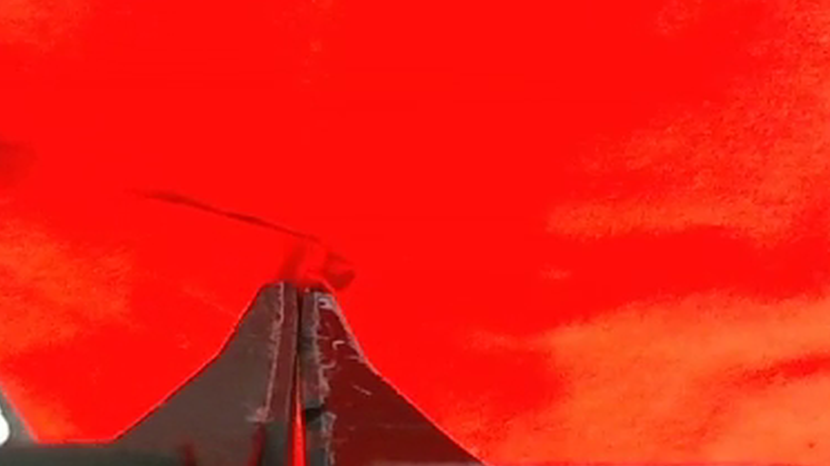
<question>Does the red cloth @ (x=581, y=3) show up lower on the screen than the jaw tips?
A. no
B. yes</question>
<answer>A. no</answer>
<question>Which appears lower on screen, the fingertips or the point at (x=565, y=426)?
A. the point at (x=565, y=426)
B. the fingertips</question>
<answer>A. the point at (x=565, y=426)</answer>
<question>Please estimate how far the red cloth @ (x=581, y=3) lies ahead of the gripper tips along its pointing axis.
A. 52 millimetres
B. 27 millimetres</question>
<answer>B. 27 millimetres</answer>
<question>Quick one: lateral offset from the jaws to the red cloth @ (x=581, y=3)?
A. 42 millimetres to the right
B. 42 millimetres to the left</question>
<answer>A. 42 millimetres to the right</answer>
